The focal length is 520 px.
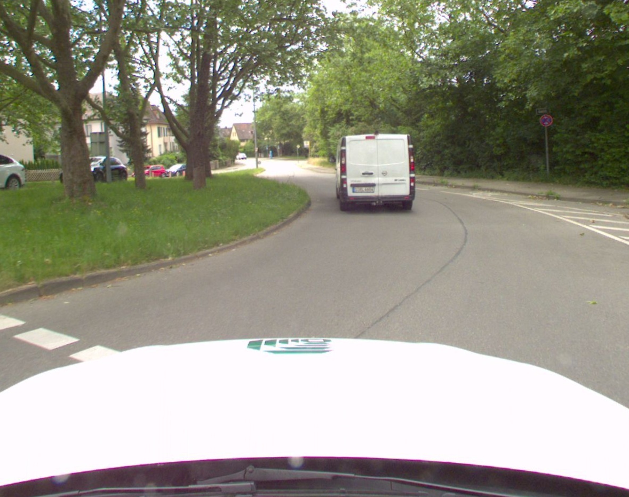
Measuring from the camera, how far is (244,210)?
37.1 feet

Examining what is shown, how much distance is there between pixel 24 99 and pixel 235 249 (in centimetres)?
3020

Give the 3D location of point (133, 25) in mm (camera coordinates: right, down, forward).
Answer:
(-4655, -5542, 12129)

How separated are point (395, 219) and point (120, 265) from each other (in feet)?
21.4

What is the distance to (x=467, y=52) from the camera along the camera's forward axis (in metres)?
20.5

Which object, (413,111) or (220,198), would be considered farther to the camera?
(413,111)

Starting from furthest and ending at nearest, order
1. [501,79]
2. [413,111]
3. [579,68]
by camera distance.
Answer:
1. [413,111]
2. [501,79]
3. [579,68]

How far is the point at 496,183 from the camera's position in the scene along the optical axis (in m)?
19.8

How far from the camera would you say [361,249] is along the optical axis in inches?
323

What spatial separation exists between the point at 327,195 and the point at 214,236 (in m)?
9.48

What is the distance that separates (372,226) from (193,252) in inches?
160

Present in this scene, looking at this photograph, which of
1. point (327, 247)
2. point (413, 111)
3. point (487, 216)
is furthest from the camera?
point (413, 111)

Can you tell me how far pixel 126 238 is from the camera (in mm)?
7107

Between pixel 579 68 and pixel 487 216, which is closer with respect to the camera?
pixel 487 216

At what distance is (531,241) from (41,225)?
8.08m

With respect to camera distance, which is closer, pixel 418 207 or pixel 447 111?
pixel 418 207

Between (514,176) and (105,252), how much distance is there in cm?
1796

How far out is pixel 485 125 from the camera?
2549cm

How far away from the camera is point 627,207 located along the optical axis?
1353cm

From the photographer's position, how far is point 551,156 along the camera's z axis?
781 inches

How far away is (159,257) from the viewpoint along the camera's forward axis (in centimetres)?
718

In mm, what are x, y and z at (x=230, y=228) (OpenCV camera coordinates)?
(-1458, -347, 8883)

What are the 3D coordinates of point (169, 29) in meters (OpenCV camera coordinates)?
(-3.92, -5.78, 12.92)
